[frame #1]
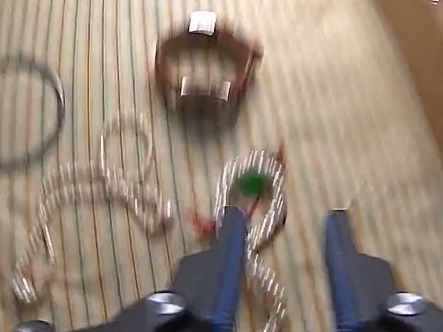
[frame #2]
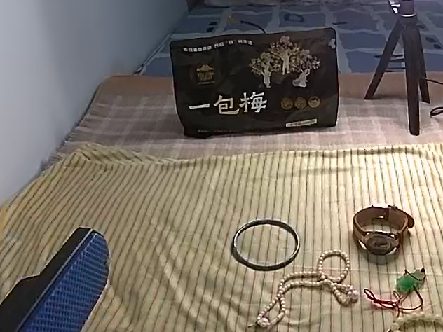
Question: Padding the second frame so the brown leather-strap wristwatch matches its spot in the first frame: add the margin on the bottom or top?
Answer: bottom

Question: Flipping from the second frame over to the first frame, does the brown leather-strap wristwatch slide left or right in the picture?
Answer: left

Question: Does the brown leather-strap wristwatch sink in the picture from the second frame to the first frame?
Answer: no

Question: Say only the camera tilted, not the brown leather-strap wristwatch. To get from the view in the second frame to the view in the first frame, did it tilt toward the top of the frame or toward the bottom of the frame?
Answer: toward the bottom of the frame

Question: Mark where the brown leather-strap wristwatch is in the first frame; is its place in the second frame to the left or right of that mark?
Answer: right

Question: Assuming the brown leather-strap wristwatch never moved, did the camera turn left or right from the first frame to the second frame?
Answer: left

